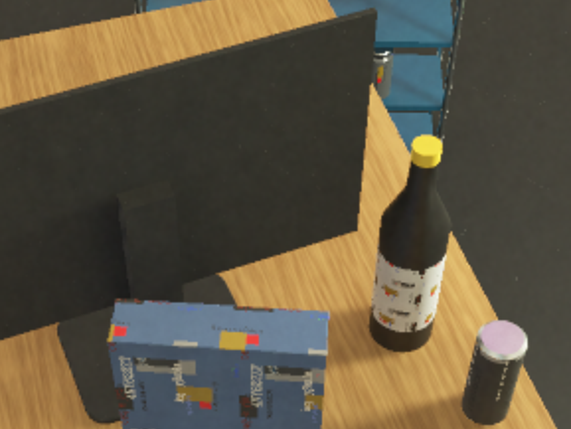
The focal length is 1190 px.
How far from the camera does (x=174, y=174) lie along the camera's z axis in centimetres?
122.5

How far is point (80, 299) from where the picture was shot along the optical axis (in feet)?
4.260

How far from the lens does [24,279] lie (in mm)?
1241

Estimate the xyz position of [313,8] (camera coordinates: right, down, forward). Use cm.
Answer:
(4.1, -31.5, 187.3)

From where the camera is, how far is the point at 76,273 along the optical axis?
1267 millimetres

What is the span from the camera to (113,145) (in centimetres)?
116.2

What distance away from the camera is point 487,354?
4.143 ft

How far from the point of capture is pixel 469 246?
8.640 feet

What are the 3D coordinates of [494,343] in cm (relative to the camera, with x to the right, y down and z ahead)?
(22.1, 13.6, 126.7)

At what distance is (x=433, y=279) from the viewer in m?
1.338

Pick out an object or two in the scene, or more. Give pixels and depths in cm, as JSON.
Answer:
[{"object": "box", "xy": [222, 398], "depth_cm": 110.7}]
